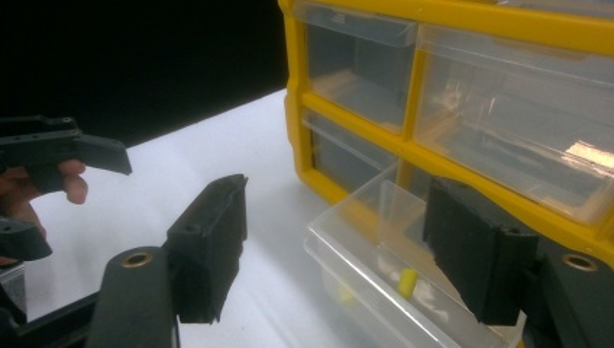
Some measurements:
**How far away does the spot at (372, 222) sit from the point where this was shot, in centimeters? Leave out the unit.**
25.7

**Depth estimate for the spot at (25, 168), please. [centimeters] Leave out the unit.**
22.9

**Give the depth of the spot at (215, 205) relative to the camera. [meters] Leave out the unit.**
0.079

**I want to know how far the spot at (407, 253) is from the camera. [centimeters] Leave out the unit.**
25.9

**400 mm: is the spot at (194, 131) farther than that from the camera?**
Yep

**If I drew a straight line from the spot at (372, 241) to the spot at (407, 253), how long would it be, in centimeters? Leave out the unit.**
3.1

